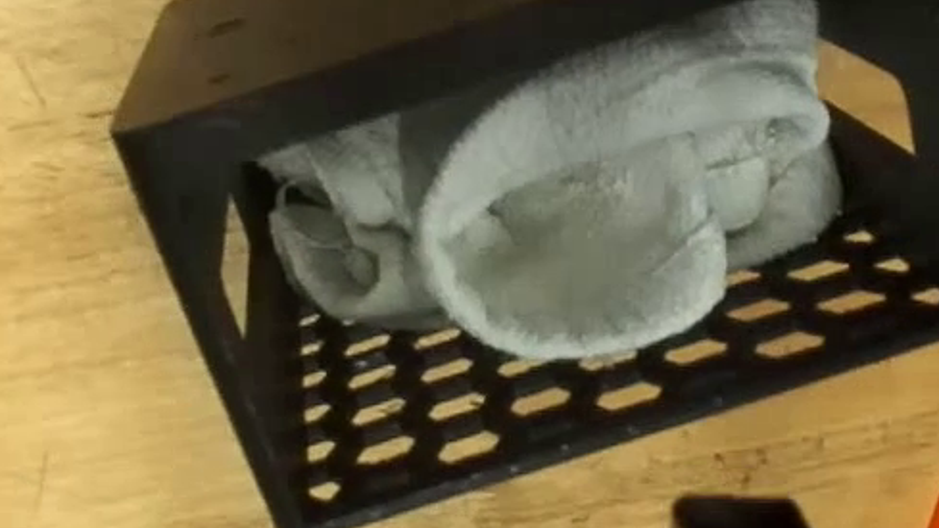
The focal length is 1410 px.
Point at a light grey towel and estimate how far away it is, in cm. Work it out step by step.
Pixel: (544, 212)
Edge pixels: (309, 297), (826, 131)
Size in the image = √((826 − 309)² + (297 − 131)²) = 543 px
Real size ≈ 10.8 cm
Distance from the camera = focal length × real size / size in the image = 1410 × 10.8 / 543 = 28.0 cm
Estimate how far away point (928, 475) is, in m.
0.416
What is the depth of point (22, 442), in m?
0.374
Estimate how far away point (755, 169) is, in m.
0.263
